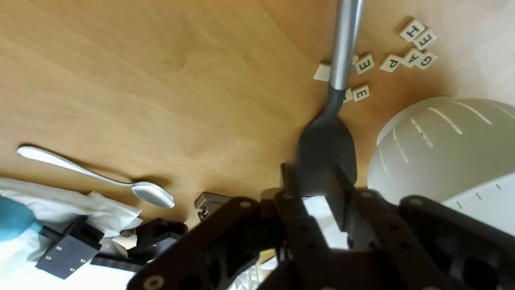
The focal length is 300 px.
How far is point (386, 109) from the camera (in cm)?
38.6
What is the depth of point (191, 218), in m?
0.512
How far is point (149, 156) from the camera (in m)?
0.377
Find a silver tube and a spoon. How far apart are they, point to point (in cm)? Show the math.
Silver tube: pixel (346, 49), depth ≈ 28.6 cm
Spoon: pixel (147, 190), depth ≈ 41.6 cm
Offset in the image plane ≈ 28.8 cm
Depth offset = 41.6 - 28.6 = 13.0 cm
Straight-line distance = sqrt(offset in the image plane^2 + depth offset^2) = sqrt(28.8^2 + 13.0^2) = 31.6 cm
